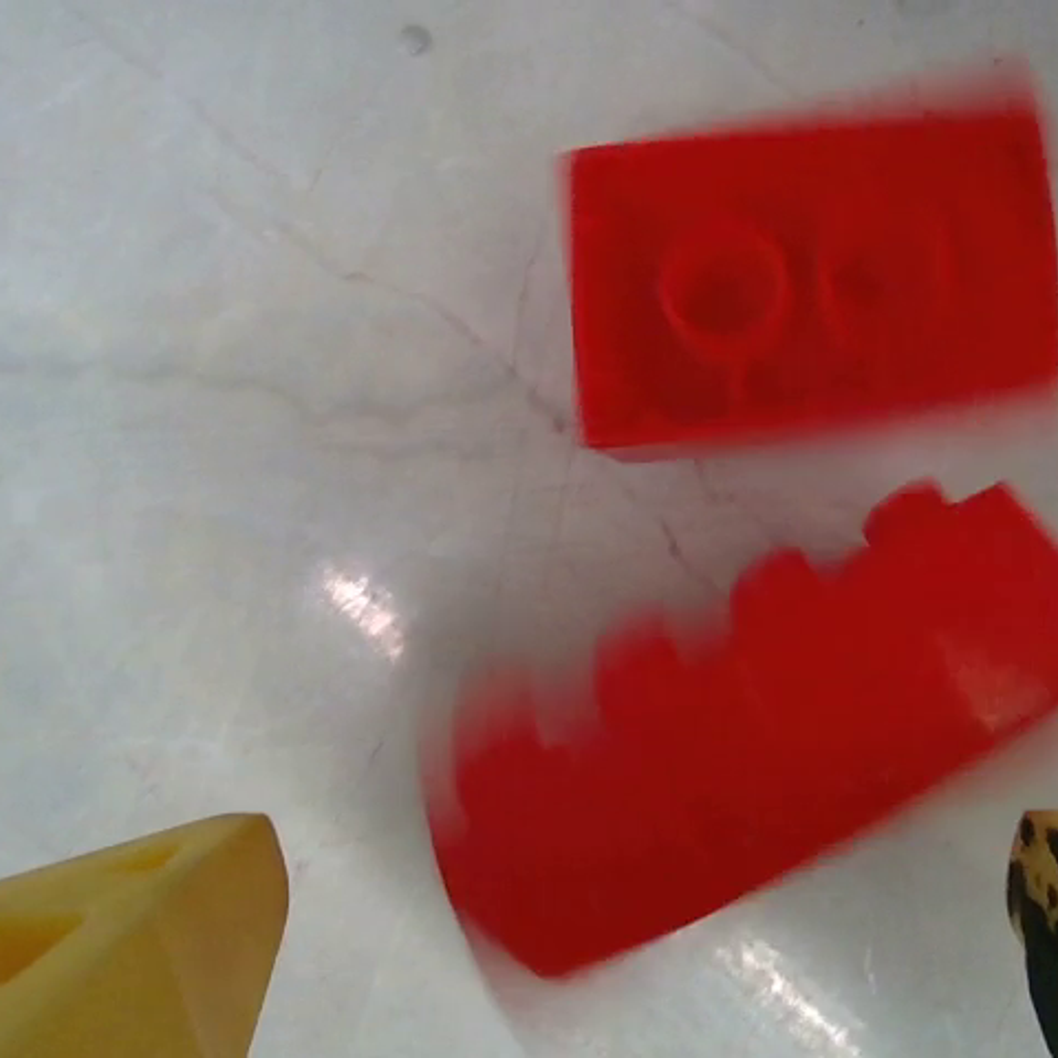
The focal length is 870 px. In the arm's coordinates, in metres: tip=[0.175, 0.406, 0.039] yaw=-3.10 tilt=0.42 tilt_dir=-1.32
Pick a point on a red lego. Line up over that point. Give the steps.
Red lego: at (746, 743)
Where the gripper would land: (645, 858)
Gap right in the image ≈ 0.010 m
Gap up in the image ≈ 0.012 m
Image right, in the arm's axes = (cos(yaw), sin(yaw)) = (cos(-3.10), sin(-3.10)) = (-0.999, -0.042)
Image up, in the arm's axes = (-sin(yaw), cos(yaw)) = (0.042, -0.999)
Move = gap right × image right + gap up × image up = 0.010 × (-0.999, -0.042) + 0.012 × (0.042, -0.999) = (-0.009, -0.012) m
Goal = tip + move = (0.175, 0.406) + (-0.009, -0.012) = (0.166, 0.394) m
Length of the move = √((-0.009)² + (-0.012)²) = 0.015 m
Lined up before moving (within 0.02 m)? 0.015 < 0.02, so yes
